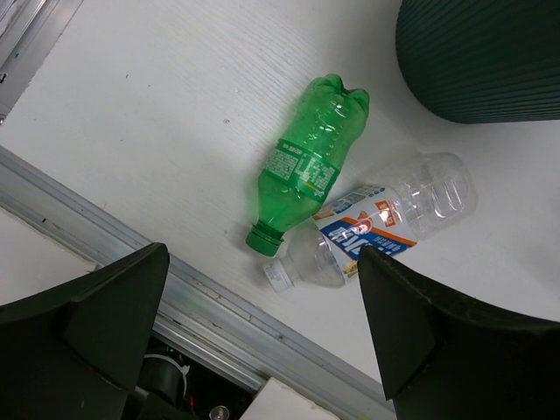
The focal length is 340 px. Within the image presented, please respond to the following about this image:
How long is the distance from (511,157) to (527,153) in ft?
0.062

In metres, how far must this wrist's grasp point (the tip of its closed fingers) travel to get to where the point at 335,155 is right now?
0.158

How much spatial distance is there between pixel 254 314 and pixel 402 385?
0.267 m

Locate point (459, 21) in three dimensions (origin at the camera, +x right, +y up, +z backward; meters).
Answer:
(0.126, 0.129, -0.229)

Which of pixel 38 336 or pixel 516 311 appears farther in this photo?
pixel 516 311

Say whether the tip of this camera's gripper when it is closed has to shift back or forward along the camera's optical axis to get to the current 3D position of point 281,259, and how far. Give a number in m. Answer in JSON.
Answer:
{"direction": "forward", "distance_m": 0.158}

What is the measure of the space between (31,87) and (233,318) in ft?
0.920

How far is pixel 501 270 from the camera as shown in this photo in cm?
38.0

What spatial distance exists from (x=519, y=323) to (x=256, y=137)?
28.2 centimetres

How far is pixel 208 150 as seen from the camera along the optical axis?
0.320m

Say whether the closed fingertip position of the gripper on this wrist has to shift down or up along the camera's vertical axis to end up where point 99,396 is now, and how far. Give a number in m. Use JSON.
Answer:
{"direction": "down", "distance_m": 0.034}

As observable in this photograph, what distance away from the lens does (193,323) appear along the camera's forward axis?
352 mm

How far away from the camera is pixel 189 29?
0.991 ft

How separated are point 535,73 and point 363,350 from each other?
11.64 inches

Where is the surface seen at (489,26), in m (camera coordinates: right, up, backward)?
(0.131, 0.113, -0.205)

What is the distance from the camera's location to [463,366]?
0.067 metres

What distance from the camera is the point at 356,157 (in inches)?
13.37

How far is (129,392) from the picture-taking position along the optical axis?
0.115 m

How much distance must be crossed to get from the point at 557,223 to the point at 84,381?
0.471 m

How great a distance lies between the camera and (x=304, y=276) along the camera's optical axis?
0.985 feet

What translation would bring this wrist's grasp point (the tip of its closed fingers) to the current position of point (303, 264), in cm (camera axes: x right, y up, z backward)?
(3.1, -2.7, -14.7)

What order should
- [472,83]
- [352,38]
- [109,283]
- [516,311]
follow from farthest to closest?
[516,311]
[352,38]
[472,83]
[109,283]

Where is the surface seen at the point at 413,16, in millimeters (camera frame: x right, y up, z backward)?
(119, 167, -288)

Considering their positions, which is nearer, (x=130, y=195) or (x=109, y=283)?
(x=109, y=283)

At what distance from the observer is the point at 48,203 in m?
0.316

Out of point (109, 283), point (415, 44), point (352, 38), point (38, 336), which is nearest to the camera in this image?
point (38, 336)

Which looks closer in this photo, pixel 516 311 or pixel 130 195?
pixel 130 195
